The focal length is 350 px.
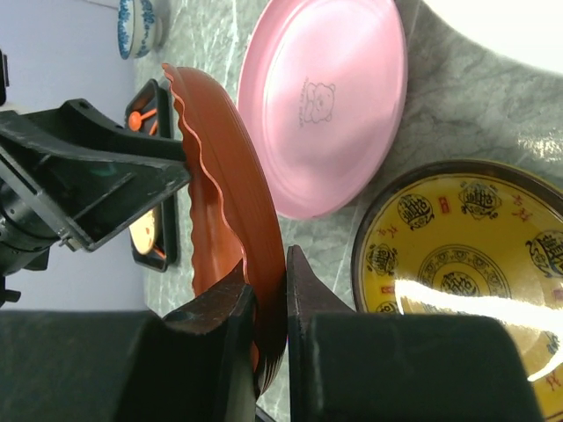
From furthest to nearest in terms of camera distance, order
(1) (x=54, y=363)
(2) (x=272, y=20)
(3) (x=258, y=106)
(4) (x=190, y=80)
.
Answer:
(3) (x=258, y=106)
(2) (x=272, y=20)
(4) (x=190, y=80)
(1) (x=54, y=363)

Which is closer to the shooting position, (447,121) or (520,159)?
(520,159)

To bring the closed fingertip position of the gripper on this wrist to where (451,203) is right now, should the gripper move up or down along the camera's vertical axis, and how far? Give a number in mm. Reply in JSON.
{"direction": "up", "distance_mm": 22}

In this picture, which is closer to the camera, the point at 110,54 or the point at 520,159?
the point at 520,159

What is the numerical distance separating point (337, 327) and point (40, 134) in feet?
0.812

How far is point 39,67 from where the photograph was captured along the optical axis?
70.5 centimetres

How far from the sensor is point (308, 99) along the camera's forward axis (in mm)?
304

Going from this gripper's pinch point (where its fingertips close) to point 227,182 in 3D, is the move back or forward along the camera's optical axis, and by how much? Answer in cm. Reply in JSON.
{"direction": "back", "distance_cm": 4.6}

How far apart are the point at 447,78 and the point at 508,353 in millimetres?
213

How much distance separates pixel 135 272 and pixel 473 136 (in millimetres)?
804

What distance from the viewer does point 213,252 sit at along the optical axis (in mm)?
196

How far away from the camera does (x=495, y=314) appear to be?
183 mm

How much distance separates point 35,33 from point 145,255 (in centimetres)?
50.9

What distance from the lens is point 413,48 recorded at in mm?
226

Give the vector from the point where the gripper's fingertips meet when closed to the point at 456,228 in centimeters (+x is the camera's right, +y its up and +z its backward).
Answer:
(10.3, 0.8, -4.9)

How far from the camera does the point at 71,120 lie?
0.850ft

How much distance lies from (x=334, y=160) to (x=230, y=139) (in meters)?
0.182

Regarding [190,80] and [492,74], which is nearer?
[190,80]

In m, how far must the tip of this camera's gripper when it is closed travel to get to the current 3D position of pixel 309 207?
0.145

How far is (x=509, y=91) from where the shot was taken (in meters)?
0.182

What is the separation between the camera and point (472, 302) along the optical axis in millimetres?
193

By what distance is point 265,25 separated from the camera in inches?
12.54

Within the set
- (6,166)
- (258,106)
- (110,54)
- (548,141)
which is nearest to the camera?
(548,141)

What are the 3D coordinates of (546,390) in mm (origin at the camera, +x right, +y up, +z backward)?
(123, -86, -162)

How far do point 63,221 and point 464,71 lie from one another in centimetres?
26.3

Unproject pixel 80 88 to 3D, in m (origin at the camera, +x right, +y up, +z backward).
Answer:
(-0.456, 0.265, -0.750)

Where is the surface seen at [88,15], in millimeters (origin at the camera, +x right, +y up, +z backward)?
(-445, 432, -761)
